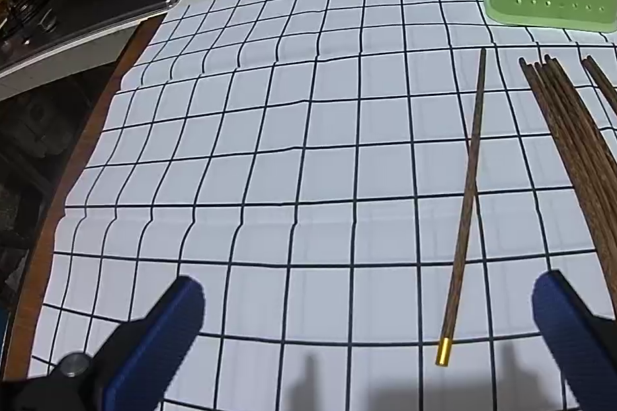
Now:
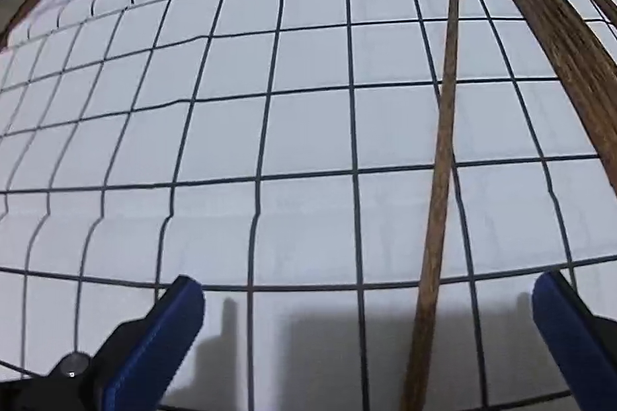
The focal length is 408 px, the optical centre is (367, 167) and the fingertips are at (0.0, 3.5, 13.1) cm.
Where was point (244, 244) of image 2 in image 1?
[342, 240]
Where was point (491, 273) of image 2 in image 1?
[497, 258]
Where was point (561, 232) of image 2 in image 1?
[542, 235]
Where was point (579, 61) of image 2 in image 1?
[566, 120]
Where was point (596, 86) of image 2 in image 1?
[576, 138]
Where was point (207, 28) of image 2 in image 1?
[307, 94]
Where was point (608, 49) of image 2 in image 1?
[589, 110]
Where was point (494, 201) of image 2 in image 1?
[500, 215]
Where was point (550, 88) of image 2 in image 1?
[544, 140]
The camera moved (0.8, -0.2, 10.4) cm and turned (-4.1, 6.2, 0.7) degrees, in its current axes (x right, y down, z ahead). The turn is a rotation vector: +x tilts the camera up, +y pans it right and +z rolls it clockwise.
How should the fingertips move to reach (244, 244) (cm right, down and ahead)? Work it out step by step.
In image 1: (342, 240)
Lens distortion: too large to triangulate
Depth by eye ≈ 14.9 cm
Right of the camera ≈ -4.7 cm
Down from the camera ≈ 2.9 cm
Offset = (right, down, depth) − fingertips = (-4.7, 2.9, 14.9) − (0.0, 3.5, 13.1) = (-4.7, -0.6, 1.8) cm
Between the fingers? no
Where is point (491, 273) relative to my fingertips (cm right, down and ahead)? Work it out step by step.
In image 1: (497, 258)
Lens distortion: small
Corrected for the turn = (497, 258) rotated by (4.1, -6.2, -0.7) degrees = (449, 224)
Parallax in y = 224 − 273 = -49 px
Pixels from centre = 224 − 167 = 57 px
Depth = (focal length × move down − pixels from centre × move ahead) / parallax = (408 × (-0.2) − 57 × 10.4) / (-49) = (-81.6 − 592.8) / (-49) = -674.4 / (-49) = 13.8 cm
Right of the camera ≈ 4.5 cm
Down from the camera ≈ 3.8 cm
Offset = (right, down, depth) − fingertips = (4.5, 3.8, 13.8) − (0.0, 3.5, 13.1) = (4.5, 0.3, 0.7) cm
Between the fingers? maybe
